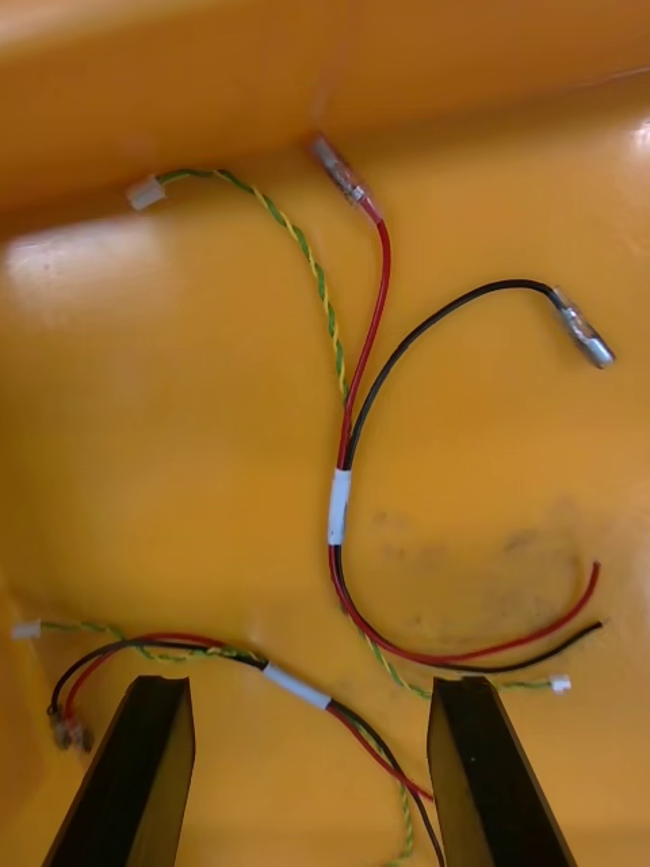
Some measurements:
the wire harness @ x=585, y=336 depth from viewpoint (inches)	5.0
